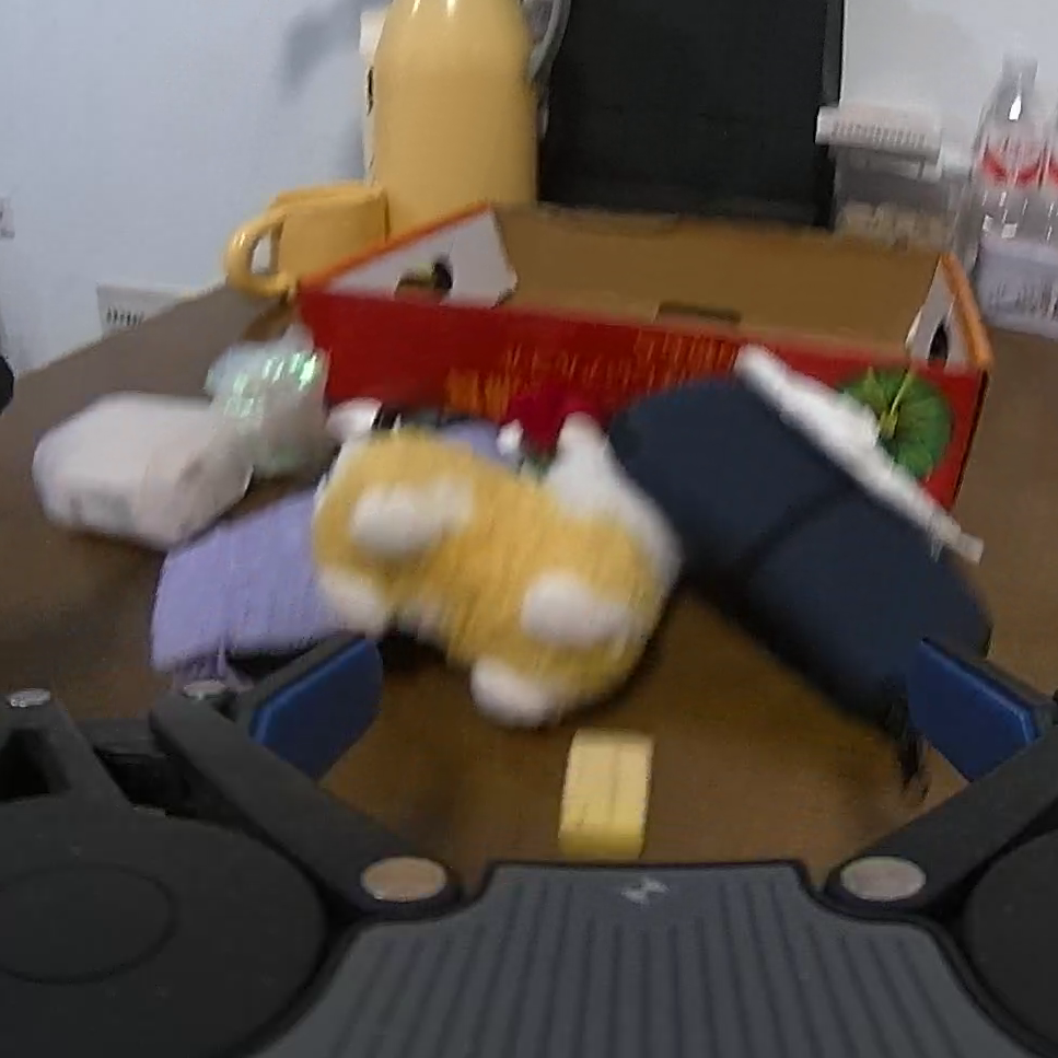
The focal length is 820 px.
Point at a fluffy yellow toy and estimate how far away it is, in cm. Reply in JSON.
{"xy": [538, 584], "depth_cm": 20.4}
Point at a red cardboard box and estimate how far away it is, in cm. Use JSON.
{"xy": [478, 307], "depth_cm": 35.1}
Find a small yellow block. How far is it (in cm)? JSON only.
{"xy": [605, 791], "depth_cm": 19.4}
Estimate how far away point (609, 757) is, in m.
0.203
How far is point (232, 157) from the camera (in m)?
0.986
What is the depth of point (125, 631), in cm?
24.5
